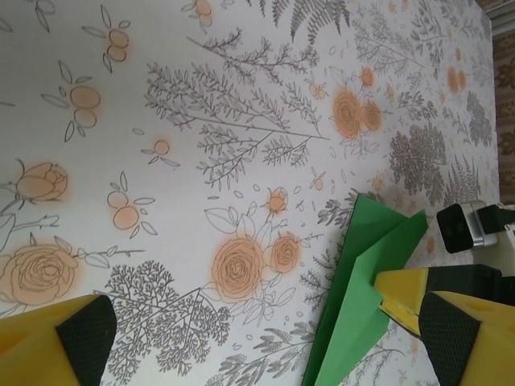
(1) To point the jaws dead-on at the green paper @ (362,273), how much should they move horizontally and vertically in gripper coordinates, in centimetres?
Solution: Right 8.1 centimeters / down 9.7 centimeters.
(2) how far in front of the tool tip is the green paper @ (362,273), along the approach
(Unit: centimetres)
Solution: Approx. 13.0 centimeters.
